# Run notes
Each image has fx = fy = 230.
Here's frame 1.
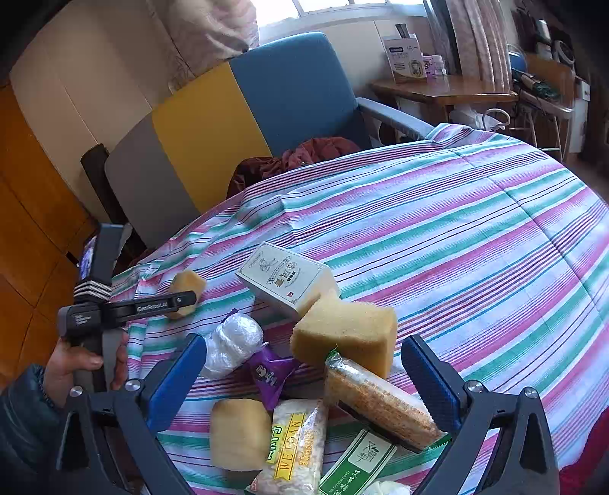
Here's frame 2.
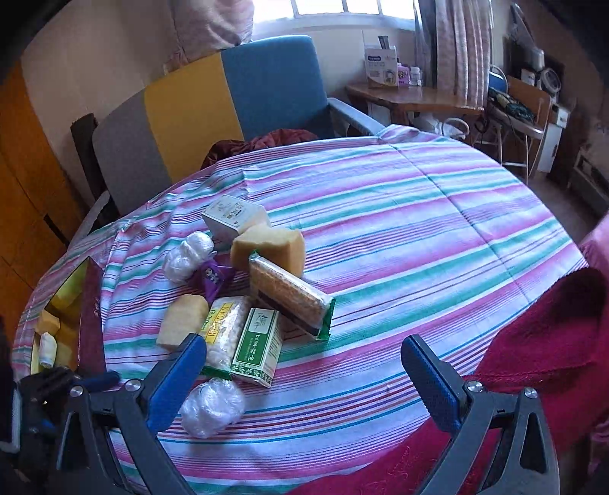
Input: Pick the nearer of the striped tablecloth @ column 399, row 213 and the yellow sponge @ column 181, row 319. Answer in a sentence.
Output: From the camera's viewpoint, the closer of the striped tablecloth @ column 399, row 213 and the yellow sponge @ column 181, row 319 is the yellow sponge.
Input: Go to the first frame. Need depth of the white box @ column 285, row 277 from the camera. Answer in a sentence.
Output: The white box @ column 285, row 277 sits 22.1 cm from the camera.
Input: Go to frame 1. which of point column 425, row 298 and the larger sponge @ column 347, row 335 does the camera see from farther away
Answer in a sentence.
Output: Ranking point column 425, row 298 and the larger sponge @ column 347, row 335 by depth, the farther comes out as point column 425, row 298.
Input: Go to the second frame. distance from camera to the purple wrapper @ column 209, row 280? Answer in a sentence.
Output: The depth of the purple wrapper @ column 209, row 280 is 26.1 cm.
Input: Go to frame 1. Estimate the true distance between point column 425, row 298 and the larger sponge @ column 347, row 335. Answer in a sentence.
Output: Going straight from point column 425, row 298 to the larger sponge @ column 347, row 335 covers 10.4 cm.
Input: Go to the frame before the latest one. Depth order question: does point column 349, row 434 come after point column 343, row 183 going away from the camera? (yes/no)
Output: No.
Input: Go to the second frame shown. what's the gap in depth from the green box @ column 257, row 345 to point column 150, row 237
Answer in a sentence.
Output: The camera's distance to point column 150, row 237 is greater than its distance to the green box @ column 257, row 345 by 19.1 cm.
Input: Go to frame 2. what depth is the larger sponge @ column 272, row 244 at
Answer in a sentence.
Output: The estimated depth of the larger sponge @ column 272, row 244 from the camera is 23.8 cm.
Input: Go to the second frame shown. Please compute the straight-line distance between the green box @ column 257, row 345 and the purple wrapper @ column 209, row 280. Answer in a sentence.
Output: Between the green box @ column 257, row 345 and the purple wrapper @ column 209, row 280, the distance is 10.8 cm.
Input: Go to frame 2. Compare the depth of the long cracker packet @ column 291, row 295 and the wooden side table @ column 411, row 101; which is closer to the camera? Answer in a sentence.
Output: Comparing how far the long cracker packet @ column 291, row 295 and the wooden side table @ column 411, row 101 are from the camera, the nearer is the long cracker packet.
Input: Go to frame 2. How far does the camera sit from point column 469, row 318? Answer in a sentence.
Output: Seen from the camera, point column 469, row 318 lies at a depth of 20.0 cm.
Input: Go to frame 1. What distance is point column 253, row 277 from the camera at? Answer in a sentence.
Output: The z-distance from the camera to point column 253, row 277 is 23.8 cm.
